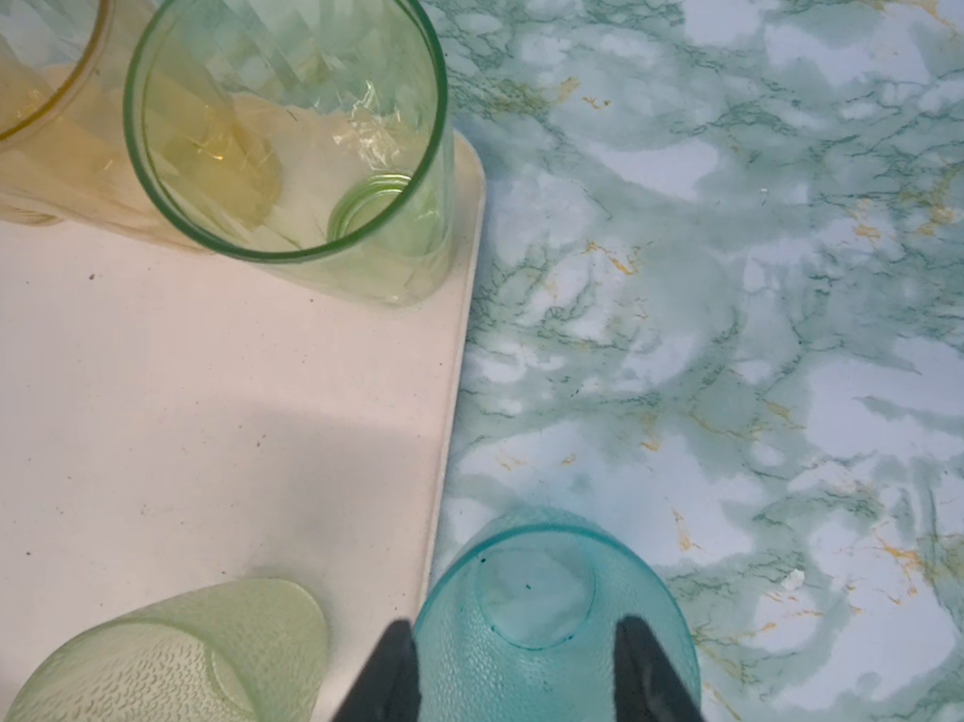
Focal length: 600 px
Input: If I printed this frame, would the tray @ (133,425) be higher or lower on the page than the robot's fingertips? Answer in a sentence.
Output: In the frame, the tray @ (133,425) appears higher than the robot's fingertips.
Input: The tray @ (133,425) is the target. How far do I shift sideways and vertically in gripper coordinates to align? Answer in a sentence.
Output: The in-plane displacement from the gripper axis to the tray @ (133,425) amounts to 0.170m left and 0.080m down.
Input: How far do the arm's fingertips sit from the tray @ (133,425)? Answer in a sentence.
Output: The Euclidean distance from the gripper fingertips to the tray @ (133,425) is 0.248m.
